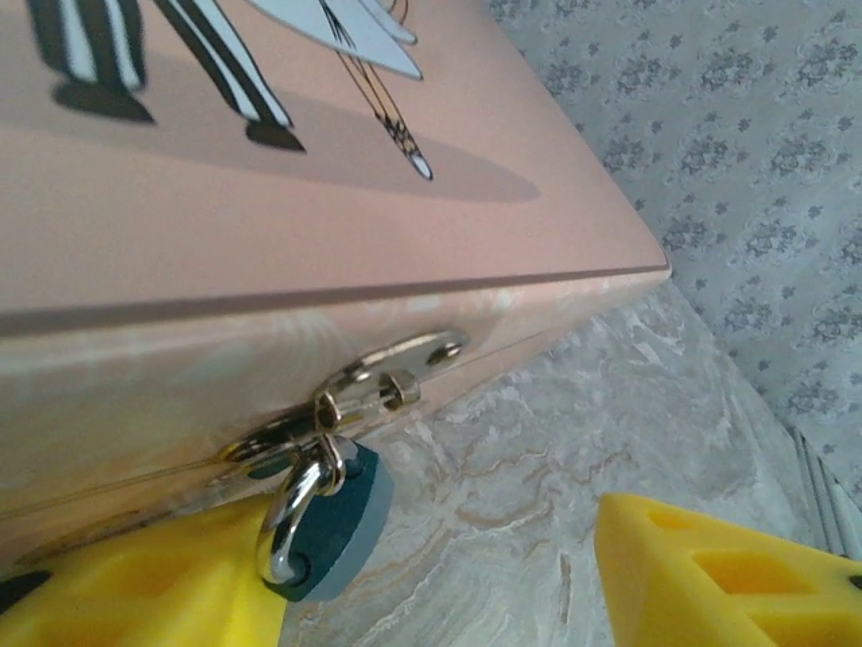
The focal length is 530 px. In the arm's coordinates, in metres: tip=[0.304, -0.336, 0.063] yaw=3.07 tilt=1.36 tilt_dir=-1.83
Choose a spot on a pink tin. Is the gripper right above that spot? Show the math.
Pink tin: pixel (270, 270)
Where the gripper would land: (310, 599)
Error right in the image ≈ -0.052 m
Error up in the image ≈ -0.013 m (as if seen from straight overhead; perspective puts the point's pixel above the landing spot)
Image right, in the arm's axes = (cos(yaw), sin(yaw)) = (cos(3.07), sin(3.07)) = (-0.997, 0.072)
Image up, in the arm's axes = (-sin(yaw), cos(yaw)) = (-0.072, -0.997)
Move = error right × image right + error up × image up = -0.052 × (-0.997, 0.072) + (-0.013) × (-0.072, -0.997) = (0.053, 0.009) m
Goal = tip + move = (0.304, -0.336) + (0.053, 0.009) = (0.357, -0.327) m
Distance to move = √(0.053² + 0.009²) = 0.054 m
Lined up (within 0.02 m)? 0.054 ≥ 0.02, so no
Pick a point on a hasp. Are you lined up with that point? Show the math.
Hasp: pixel (365, 399)
Where the gripper would land: (310, 599)
Error right in the image ≈ -0.033 m (as if seen from straight overhead; perspective puts the point's pixel right of the landing spot)
Error up in the image ≈ -0.004 m
Image right, in the arm's axes = (cos(yaw), sin(yaw)) = (cos(3.07), sin(3.07)) = (-0.997, 0.072)
Image up, in the arm's axes = (-sin(yaw), cos(yaw)) = (-0.072, -0.997)
Move = error right × image right + error up × image up = -0.033 × (-0.997, 0.072) + (-0.004) × (-0.072, -0.997) = (0.033, 0.002) m
Goal = tip + move = (0.304, -0.336) + (0.033, 0.002) = (0.337, -0.334) m
Distance to move = √(0.033² + 0.002²) = 0.033 m
Lined up (within 0.02 m)? 0.033 ≥ 0.02, so no
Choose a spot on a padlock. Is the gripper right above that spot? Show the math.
Padlock: pixel (323, 518)
Where the gripper would land: (310, 599)
Error right in the image ≈ -0.025 m (as if seen from straight overhead; perspective puts the point's pixel right of the landing spot)
Error up in the image ≈ -0.009 m (as if seen from straight overhead; perspective puts the point's pixel above the landing spot)
Image right, in the arm's axes = (cos(yaw), sin(yaw)) = (cos(3.07), sin(3.07)) = (-0.997, 0.072)
Image up, in the arm's axes = (-sin(yaw), cos(yaw)) = (-0.072, -0.997)
Move = error right × image right + error up × image up = -0.025 × (-0.997, 0.072) + (-0.009) × (-0.072, -0.997) = (0.026, 0.007) m
Goal = tip + move = (0.304, -0.336) + (0.026, 0.007) = (0.330, -0.329) m
Distance to move = √(0.026² + 0.007²) = 0.027 m
Lined up (within 0.02 m)? 0.027 ≥ 0.02, so no
